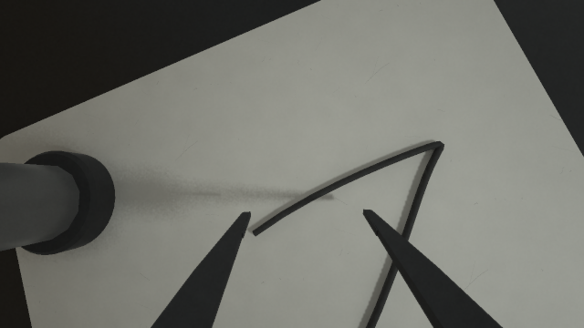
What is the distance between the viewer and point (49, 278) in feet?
0.65

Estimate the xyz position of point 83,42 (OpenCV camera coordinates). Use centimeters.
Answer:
(-21.4, -12.5, 22.0)

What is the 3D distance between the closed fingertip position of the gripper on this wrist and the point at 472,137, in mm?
151

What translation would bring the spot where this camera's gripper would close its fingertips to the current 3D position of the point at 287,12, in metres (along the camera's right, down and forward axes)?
(-0.015, -0.180, 0.045)

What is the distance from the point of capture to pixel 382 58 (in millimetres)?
190

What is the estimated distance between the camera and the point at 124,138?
20.4 centimetres

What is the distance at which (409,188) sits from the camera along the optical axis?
0.18m

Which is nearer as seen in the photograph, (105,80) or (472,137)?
(472,137)

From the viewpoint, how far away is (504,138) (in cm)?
17.5

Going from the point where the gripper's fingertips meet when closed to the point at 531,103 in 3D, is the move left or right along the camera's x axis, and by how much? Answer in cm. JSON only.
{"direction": "right", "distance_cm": 18.6}

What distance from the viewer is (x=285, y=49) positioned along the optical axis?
0.653ft

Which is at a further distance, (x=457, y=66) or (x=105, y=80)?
(x=105, y=80)

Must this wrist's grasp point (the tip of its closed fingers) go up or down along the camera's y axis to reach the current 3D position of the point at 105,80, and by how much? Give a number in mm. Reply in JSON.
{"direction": "up", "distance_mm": 119}

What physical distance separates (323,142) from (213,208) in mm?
113

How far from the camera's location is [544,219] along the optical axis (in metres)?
0.17

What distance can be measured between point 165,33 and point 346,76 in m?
0.18

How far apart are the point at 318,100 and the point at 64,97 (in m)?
0.26

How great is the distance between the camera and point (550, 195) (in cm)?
16.8

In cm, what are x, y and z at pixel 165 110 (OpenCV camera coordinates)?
(-12.0, -5.1, 20.4)

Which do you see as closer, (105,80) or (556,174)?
(556,174)

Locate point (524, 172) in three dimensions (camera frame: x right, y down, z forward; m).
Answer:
(0.186, 0.007, 0.171)

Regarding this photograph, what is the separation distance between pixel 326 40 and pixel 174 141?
0.553ft

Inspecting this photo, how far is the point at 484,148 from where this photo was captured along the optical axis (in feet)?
0.57

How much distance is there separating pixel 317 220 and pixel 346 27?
6.91 inches

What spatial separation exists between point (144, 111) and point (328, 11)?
0.651 feet
